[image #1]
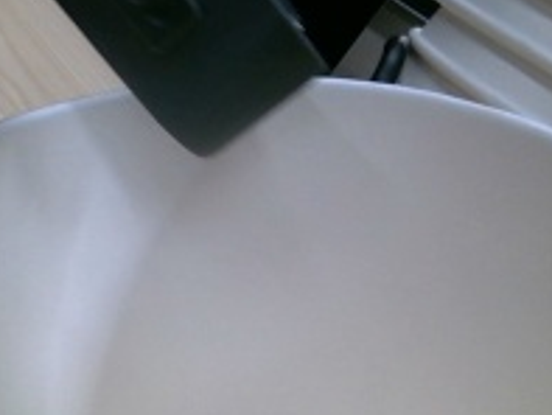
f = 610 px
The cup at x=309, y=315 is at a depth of 0.10m.
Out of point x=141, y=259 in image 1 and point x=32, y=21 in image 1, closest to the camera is point x=141, y=259 in image 1.
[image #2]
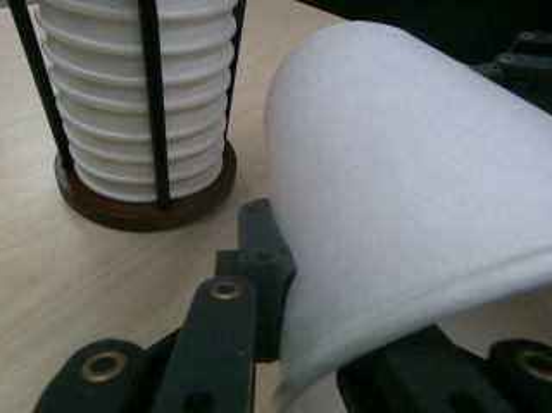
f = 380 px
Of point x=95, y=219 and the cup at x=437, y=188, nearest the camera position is the cup at x=437, y=188.
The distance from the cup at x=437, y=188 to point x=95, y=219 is 0.17m.
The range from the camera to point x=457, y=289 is 0.06m.
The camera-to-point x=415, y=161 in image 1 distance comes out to 0.11m.
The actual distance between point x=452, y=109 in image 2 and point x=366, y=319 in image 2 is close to 0.05m.
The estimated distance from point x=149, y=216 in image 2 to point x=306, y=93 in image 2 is 0.11m.
